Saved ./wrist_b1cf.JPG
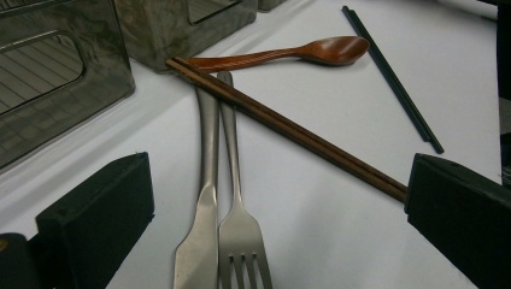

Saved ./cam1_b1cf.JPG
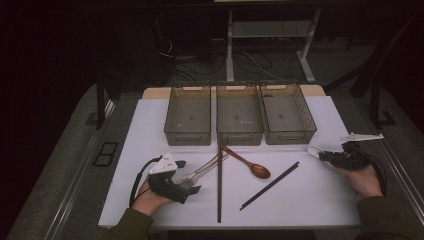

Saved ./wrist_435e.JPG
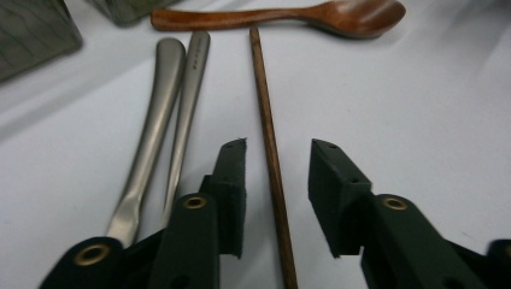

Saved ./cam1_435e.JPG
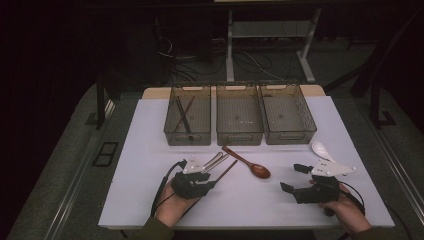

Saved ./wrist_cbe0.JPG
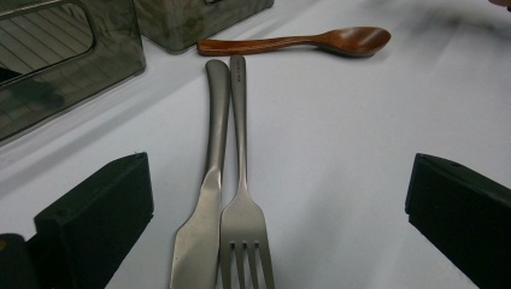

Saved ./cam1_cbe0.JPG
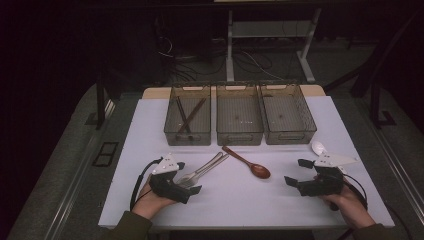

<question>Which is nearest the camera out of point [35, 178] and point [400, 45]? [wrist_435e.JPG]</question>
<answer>point [35, 178]</answer>
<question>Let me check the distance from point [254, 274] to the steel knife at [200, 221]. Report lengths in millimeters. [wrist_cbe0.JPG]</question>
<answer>36 mm</answer>
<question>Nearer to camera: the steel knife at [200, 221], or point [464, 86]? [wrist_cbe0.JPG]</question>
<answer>the steel knife at [200, 221]</answer>
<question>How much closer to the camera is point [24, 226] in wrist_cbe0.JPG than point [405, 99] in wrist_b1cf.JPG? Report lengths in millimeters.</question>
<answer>111 mm</answer>
